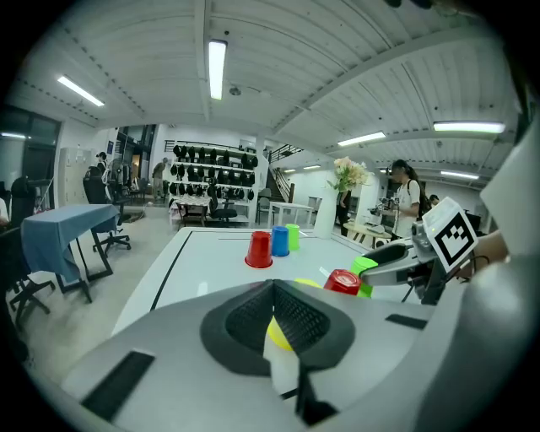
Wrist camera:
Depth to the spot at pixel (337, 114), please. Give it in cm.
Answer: 209.8 centimetres
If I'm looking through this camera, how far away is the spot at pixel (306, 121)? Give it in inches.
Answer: 106.4 inches
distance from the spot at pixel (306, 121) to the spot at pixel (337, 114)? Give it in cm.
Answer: 82.4 centimetres
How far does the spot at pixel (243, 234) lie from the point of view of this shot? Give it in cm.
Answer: 51.2 centimetres
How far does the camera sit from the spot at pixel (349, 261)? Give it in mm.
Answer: 370 millimetres
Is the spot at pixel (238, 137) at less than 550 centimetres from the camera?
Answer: yep
